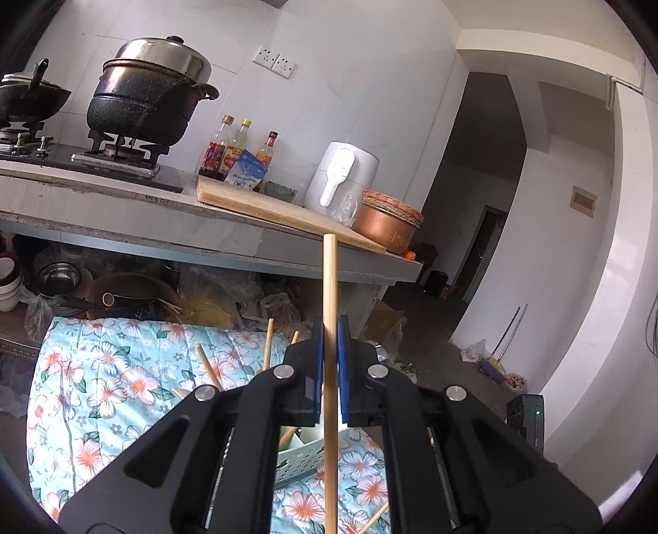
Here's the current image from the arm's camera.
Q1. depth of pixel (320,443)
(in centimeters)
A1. Pixel (320,443) sits about 23.1cm away.

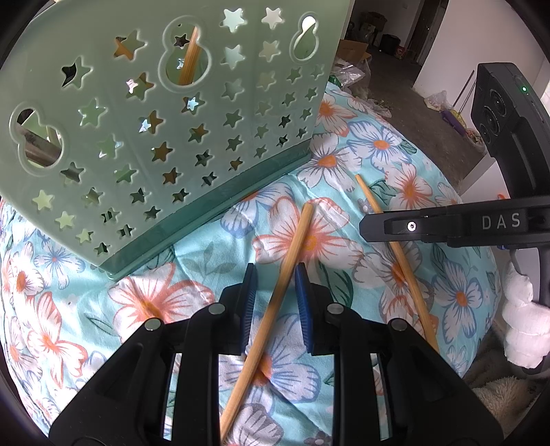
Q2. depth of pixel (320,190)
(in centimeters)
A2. Pixel (320,190) sits about 15.6cm away.

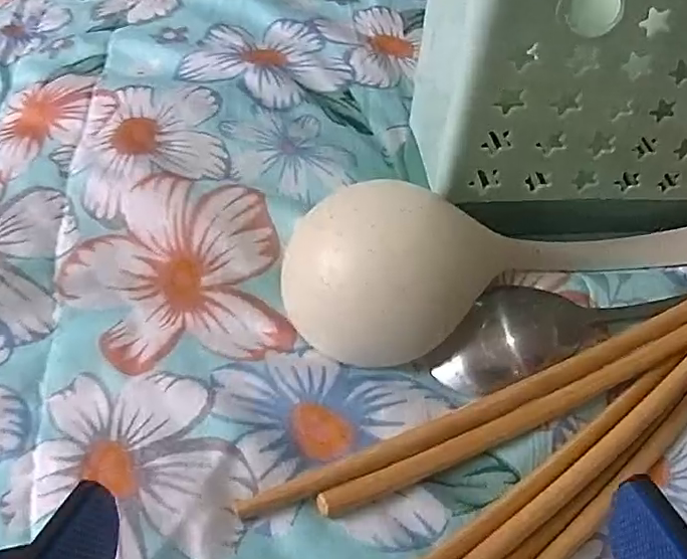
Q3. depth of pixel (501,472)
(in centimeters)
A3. Pixel (501,472) sits about 16.2cm away.

